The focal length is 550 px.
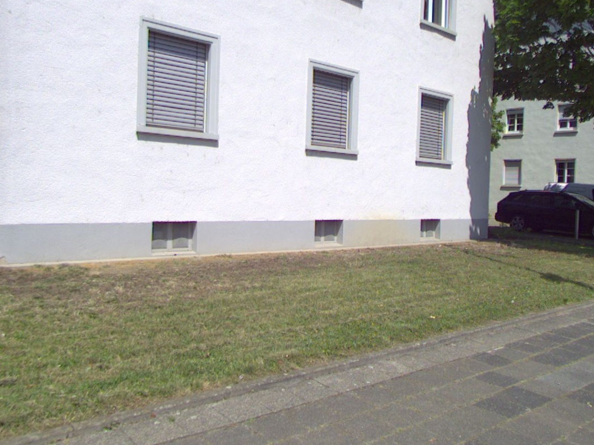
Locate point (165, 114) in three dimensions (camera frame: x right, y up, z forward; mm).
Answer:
(-2045, 1613, 8387)

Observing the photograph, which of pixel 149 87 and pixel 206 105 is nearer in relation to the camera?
pixel 149 87

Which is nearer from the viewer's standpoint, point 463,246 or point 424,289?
point 424,289

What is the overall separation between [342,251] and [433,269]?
1.91m

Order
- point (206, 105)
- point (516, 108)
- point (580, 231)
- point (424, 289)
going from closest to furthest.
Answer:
point (424, 289)
point (206, 105)
point (580, 231)
point (516, 108)

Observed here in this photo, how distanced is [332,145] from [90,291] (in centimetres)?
587

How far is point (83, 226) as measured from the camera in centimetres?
755

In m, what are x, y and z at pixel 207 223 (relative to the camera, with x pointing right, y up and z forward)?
(-1.45, -0.02, 8.89)

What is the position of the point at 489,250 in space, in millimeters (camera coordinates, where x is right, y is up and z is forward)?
(4159, -584, 12009)

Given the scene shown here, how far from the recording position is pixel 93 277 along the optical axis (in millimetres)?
6485

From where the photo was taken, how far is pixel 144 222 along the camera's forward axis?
8.16 metres

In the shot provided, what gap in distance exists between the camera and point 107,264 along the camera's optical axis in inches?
283

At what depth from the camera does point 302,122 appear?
1009 cm

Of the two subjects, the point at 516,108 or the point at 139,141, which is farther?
the point at 516,108

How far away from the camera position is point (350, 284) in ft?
22.9

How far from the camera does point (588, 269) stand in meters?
10.1

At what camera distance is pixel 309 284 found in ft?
22.2

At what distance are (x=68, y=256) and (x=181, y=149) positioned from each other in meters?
2.29

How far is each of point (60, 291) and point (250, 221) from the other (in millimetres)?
4083

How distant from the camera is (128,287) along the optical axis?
20.3ft

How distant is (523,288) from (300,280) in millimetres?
3249

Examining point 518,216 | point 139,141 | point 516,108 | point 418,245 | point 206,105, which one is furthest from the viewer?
point 516,108

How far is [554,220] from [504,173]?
51.0ft
